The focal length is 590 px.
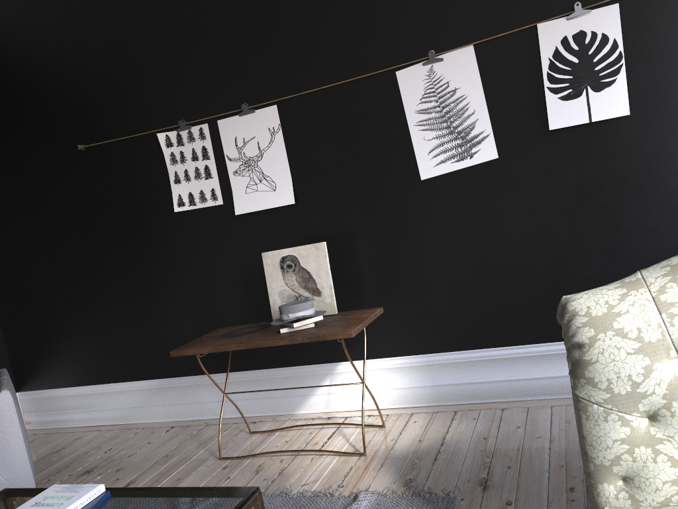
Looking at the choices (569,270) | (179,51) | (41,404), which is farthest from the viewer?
(41,404)

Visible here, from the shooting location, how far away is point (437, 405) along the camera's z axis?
3.70 meters

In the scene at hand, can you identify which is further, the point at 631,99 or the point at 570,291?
the point at 570,291

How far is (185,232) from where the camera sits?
13.8 ft

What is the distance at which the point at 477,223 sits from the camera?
11.4 feet

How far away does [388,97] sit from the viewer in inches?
139

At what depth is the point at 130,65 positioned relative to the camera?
4133mm

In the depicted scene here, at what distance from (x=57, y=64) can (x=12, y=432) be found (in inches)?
110

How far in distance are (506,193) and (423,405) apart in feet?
4.63

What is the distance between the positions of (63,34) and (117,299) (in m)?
1.98

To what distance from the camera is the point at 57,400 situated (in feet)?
16.0

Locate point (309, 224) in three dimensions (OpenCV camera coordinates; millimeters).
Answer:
(-193, -274, 3846)

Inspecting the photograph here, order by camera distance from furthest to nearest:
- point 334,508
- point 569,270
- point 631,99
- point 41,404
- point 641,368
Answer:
point 41,404, point 569,270, point 631,99, point 334,508, point 641,368

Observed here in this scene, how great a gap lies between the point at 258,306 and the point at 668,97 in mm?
2745

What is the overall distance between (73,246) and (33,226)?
1.39ft

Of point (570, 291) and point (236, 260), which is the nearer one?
point (570, 291)

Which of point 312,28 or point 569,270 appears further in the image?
point 312,28

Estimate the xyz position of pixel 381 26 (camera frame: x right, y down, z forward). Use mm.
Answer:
(253, -1417, 3478)

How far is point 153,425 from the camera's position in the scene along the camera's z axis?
4.45 m

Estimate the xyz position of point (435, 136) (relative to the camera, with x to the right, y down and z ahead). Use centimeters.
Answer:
(57, -77, 347)

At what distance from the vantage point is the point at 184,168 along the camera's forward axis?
4.11 m

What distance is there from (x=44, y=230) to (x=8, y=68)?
126 centimetres

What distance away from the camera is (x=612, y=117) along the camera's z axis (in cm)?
312
